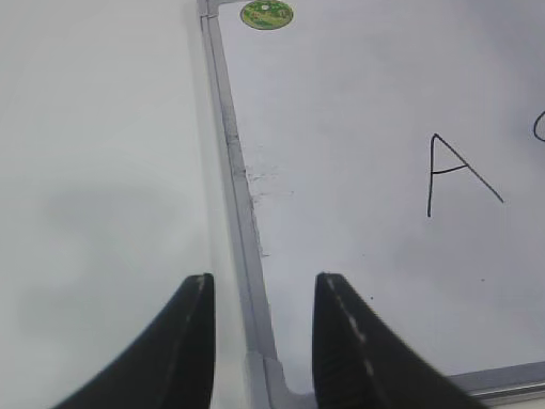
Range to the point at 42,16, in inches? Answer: Around 20.9in.
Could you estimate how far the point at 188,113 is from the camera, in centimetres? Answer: It's 44.8cm away.
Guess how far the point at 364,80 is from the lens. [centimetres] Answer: Roughly 47.4cm.
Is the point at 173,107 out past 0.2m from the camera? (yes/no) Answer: yes
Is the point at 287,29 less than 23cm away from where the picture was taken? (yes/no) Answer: no
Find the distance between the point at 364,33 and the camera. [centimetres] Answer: Somewhere near 51.4cm.
